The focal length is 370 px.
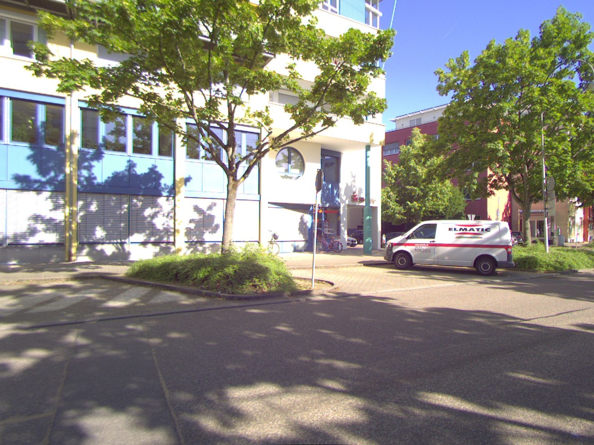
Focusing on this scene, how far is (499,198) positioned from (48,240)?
1803 inches

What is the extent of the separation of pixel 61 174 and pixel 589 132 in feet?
78.6

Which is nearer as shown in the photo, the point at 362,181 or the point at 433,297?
the point at 433,297

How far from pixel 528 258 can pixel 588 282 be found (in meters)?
3.97

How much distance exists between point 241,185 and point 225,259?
28.9 feet

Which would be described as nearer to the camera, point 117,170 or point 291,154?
point 117,170

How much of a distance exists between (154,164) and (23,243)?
18.2ft

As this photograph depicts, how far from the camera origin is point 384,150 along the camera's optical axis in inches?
2088

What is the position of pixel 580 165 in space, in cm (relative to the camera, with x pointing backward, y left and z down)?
(-1952, -1567, -304)

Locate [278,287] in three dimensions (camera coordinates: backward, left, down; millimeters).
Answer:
(-8681, 419, 1489)

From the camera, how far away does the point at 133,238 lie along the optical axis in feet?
51.8

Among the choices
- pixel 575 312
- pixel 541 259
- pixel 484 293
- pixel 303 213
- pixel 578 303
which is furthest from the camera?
pixel 303 213

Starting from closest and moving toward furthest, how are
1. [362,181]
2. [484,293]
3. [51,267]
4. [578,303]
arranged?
[578,303] < [484,293] < [51,267] < [362,181]

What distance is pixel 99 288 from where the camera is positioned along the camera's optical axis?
9.14m

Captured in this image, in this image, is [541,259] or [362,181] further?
[362,181]

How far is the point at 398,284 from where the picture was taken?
400 inches

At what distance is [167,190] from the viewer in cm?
1636

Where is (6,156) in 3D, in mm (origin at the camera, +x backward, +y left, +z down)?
(-13887, 10565, -2321)

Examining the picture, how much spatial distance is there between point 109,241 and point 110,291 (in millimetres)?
7572

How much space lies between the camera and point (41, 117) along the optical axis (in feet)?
47.3

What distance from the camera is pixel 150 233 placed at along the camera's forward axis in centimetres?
1613

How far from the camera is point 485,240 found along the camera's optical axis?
12956 mm

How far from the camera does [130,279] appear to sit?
32.9ft
